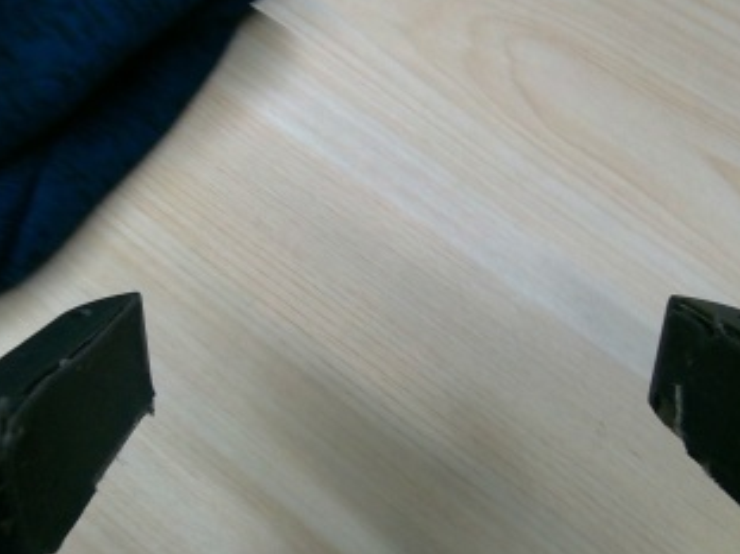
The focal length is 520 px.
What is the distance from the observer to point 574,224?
0.499 ft

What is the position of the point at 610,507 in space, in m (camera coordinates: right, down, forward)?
(0.060, 0.058, 0.132)

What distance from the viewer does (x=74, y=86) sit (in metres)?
0.134

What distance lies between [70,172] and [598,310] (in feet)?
0.502

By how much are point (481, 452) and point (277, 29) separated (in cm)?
14.4

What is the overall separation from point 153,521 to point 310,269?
0.251 ft

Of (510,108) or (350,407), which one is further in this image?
(510,108)

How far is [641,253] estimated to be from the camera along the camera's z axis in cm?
15.0

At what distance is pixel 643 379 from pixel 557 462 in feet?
0.107

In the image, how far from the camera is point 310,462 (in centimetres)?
13.3

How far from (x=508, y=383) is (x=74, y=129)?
0.141 meters

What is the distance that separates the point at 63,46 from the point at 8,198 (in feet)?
0.141

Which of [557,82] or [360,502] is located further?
[557,82]

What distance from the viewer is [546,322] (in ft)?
0.473

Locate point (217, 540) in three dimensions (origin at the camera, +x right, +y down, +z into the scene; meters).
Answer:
(-0.038, 0.066, 0.127)

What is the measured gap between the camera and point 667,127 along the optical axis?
0.529 ft

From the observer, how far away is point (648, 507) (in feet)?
0.433

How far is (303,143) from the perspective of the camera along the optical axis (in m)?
0.157

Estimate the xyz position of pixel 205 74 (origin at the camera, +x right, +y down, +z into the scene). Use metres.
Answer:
(-0.052, -0.064, 0.160)

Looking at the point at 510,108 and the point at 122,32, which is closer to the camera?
the point at 122,32

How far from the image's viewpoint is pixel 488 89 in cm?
16.3
